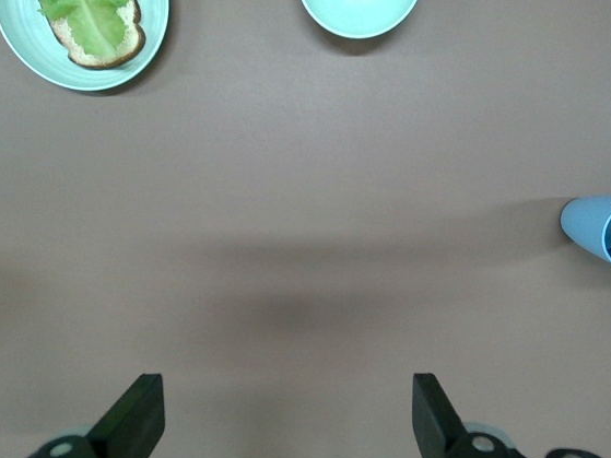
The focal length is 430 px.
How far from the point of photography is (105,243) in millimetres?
553

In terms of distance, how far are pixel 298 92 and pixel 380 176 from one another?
0.14 m

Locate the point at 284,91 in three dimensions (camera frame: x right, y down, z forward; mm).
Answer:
(-25, -165, 507)

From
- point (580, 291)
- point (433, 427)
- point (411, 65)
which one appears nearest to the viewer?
point (433, 427)

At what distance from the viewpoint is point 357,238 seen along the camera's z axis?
542mm

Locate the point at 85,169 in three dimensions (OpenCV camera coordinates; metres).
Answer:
(-0.275, -0.074, 0.534)

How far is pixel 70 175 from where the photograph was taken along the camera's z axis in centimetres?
53.6

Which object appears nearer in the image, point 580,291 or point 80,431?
point 580,291

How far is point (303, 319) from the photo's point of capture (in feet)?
1.86

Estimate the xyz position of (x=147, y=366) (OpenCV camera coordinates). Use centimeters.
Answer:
(-21.8, 18.9, 58.8)

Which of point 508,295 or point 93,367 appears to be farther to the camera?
point 93,367

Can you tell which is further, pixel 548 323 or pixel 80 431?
pixel 80 431

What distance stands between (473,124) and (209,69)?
326 mm

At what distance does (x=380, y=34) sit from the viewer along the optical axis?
49.1 centimetres

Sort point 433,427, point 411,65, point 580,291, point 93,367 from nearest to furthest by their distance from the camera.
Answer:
point 433,427
point 411,65
point 580,291
point 93,367

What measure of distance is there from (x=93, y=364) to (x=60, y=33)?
0.42m

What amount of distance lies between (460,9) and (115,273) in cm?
53.9

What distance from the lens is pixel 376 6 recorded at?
0.47 m

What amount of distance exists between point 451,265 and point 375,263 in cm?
9.9

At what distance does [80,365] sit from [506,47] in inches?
27.09

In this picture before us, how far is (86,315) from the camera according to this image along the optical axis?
57.5 centimetres

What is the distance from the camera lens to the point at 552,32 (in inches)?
19.02

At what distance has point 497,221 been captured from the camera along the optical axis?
1.743 feet
